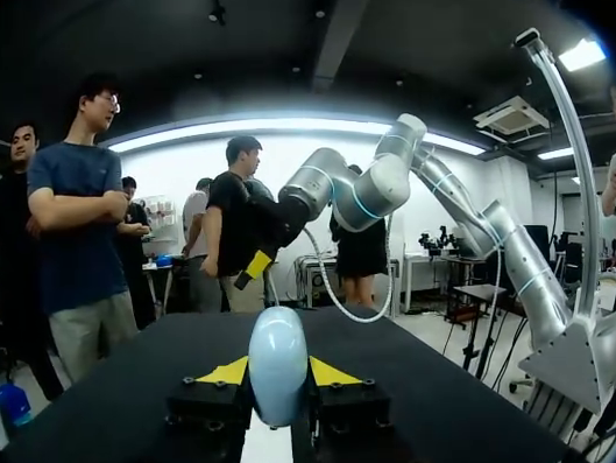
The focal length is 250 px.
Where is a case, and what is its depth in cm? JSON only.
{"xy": [277, 370], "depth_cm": 9.1}
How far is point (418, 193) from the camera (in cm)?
314.9
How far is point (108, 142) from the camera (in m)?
2.511
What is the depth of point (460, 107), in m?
2.572
